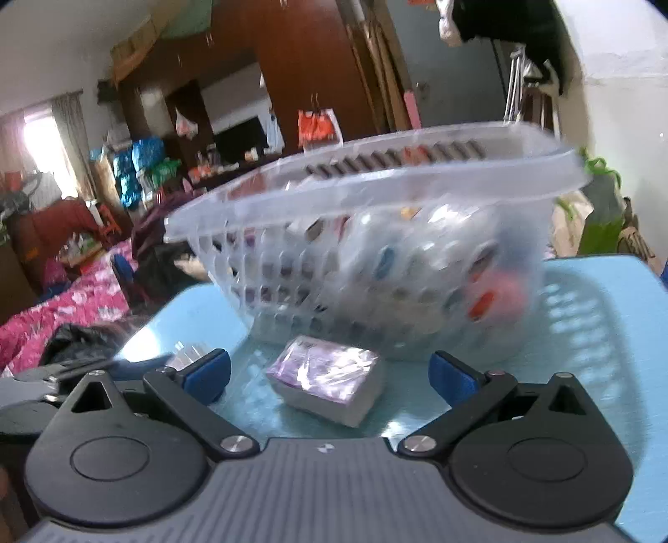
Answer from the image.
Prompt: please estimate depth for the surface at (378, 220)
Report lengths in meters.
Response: 0.15 m

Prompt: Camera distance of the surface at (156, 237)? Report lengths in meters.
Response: 1.21 m

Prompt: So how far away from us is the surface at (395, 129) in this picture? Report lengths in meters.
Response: 2.32 m

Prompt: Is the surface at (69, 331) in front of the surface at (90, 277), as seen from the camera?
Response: yes

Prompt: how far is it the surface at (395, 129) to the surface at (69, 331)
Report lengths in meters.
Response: 2.52 m

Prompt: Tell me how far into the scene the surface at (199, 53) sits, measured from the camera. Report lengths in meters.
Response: 2.09 m

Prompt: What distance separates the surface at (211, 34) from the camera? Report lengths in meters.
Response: 1.96 m

